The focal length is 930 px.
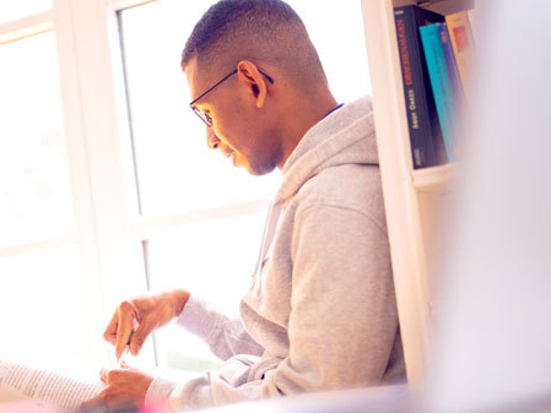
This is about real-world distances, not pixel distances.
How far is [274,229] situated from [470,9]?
48 centimetres

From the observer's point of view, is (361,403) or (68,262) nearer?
(361,403)

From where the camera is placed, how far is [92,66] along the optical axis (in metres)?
2.18

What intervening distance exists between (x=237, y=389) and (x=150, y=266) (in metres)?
0.93

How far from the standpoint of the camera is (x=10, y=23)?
2.29 m

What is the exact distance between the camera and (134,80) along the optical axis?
7.34 ft

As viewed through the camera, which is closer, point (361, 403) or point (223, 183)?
point (361, 403)

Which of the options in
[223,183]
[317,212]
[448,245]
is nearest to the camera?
[448,245]

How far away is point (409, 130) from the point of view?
4.12 feet

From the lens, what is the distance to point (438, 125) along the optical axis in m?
1.28

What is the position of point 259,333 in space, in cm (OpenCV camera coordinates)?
(-2, 20, 144)

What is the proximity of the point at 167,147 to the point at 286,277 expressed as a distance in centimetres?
95

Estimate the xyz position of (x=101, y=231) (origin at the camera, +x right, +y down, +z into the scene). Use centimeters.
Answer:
(-41, 6, 215)

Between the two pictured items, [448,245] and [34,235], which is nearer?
[448,245]

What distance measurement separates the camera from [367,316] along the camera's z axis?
1.23 meters

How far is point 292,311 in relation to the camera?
48.9 inches

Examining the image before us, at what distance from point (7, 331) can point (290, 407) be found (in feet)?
6.67

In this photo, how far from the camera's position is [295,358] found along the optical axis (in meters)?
1.23

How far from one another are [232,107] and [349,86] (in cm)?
43

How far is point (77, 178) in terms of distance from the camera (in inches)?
85.6

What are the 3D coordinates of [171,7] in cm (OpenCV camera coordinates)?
(-25, -48, 221)

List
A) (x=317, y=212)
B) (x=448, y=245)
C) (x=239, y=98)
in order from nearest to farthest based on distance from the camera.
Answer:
(x=448, y=245)
(x=317, y=212)
(x=239, y=98)

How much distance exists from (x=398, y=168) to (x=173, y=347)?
1.07 metres
